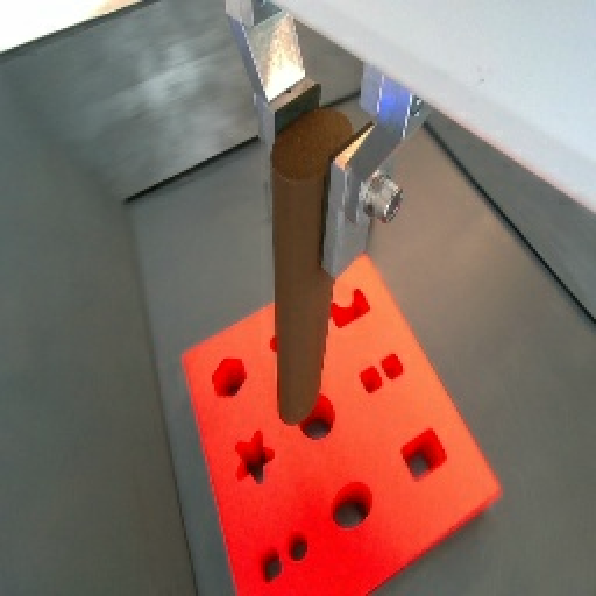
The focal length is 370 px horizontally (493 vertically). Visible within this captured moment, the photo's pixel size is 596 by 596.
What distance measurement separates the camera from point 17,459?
0.289m

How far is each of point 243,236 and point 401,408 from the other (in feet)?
0.973

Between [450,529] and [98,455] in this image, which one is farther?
[98,455]

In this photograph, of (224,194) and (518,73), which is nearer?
(518,73)

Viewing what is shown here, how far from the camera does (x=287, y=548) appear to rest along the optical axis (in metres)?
0.301

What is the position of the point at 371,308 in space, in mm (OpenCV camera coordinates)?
(87, 7, 394)

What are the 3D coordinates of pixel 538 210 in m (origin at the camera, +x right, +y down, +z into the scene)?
(0.319, -0.087, 0.464)

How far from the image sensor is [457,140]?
56.2cm

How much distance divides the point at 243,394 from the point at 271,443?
4.8cm

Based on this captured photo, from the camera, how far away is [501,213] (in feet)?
1.663

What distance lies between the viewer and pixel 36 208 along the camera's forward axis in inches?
17.46

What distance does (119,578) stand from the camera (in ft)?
0.962

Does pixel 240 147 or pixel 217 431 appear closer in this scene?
pixel 217 431

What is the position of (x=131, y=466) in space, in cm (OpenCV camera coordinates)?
(-15.5, 12.1, 35.1)

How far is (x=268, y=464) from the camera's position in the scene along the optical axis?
330mm

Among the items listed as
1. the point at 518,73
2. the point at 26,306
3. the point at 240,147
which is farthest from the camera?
the point at 240,147

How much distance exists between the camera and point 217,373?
15.08 inches

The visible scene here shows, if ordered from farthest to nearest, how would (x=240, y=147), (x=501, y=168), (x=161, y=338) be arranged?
(x=240, y=147)
(x=501, y=168)
(x=161, y=338)

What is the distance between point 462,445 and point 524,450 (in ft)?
0.308

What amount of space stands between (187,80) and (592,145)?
2.081 ft

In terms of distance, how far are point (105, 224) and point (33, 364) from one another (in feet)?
0.726

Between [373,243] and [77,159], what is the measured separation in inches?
17.96

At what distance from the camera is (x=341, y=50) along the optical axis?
0.647 meters
